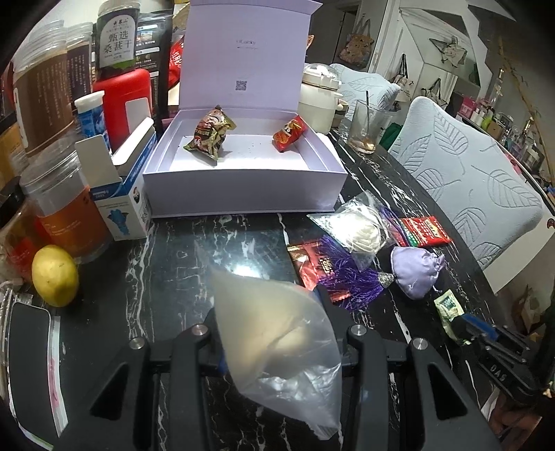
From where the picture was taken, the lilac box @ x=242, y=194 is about 217 mm away.
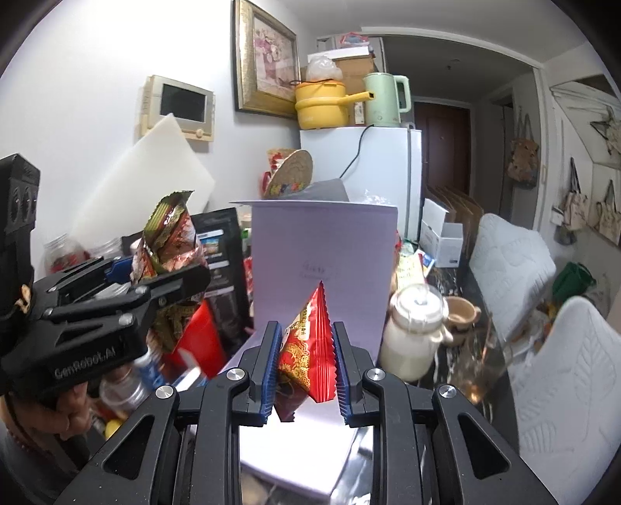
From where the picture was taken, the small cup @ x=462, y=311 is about 411 mm away.
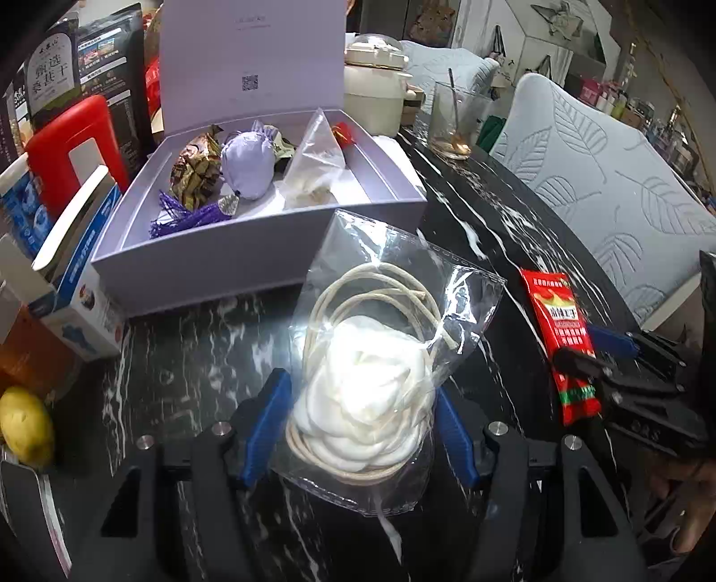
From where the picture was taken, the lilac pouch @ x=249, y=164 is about 194 mm away.
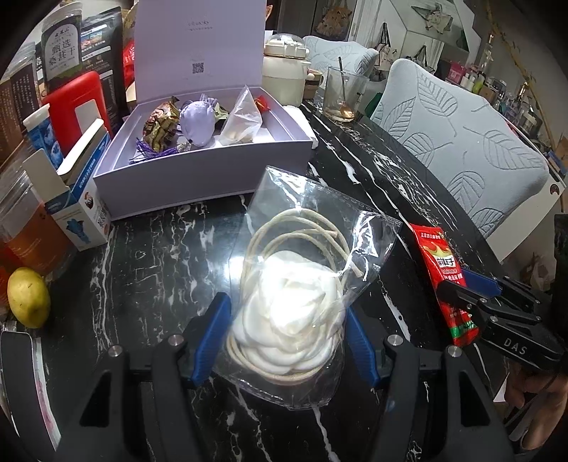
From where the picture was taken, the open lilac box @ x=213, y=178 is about 194 mm away.
